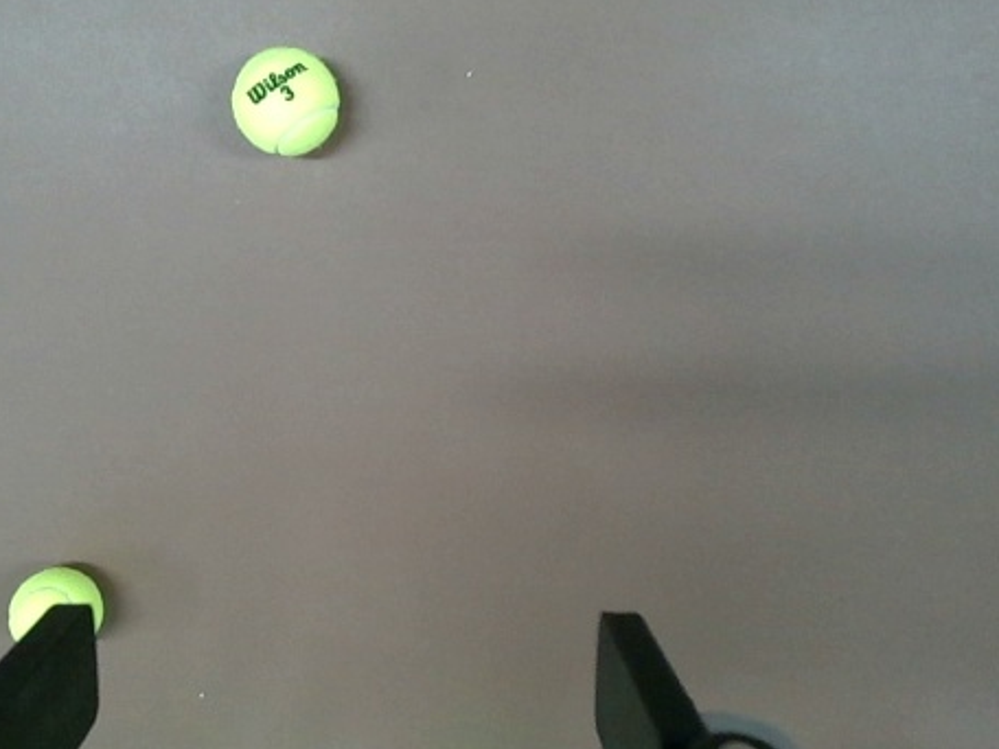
- forward gap from the gripper tips along the gripper's pointing direction to the ball at x=285, y=99 (meters): 0.38
- the ball at x=285, y=99 left-right relation to gripper: left
- Camera frame vertical offset sign from the gripper's centerline for the ball at x=285, y=99: up
